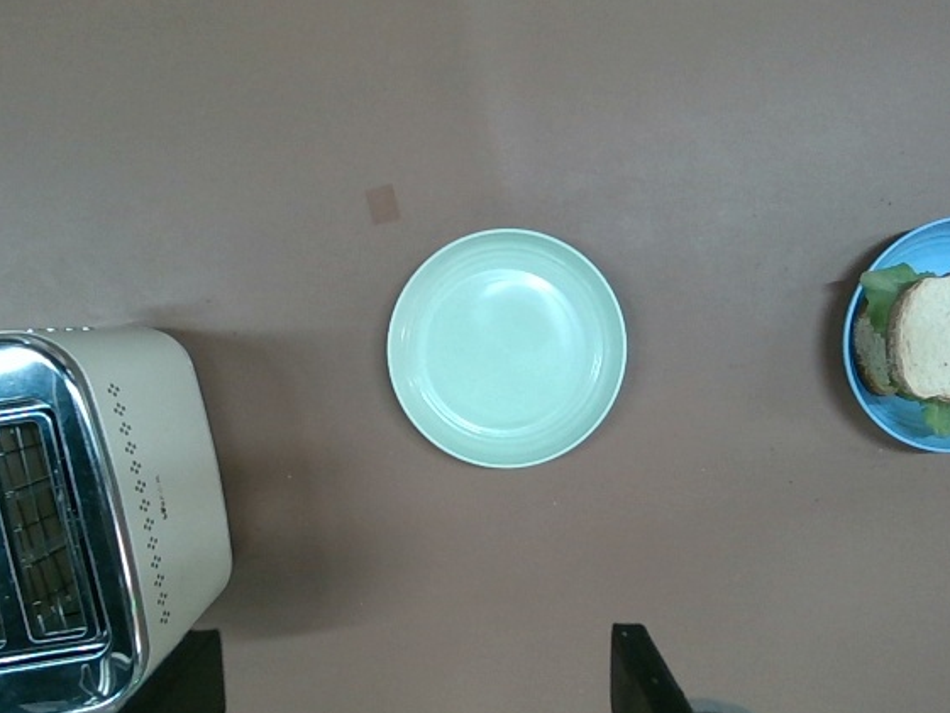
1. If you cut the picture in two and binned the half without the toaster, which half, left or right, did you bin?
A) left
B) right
B) right
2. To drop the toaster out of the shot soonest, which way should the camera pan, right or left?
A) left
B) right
B) right
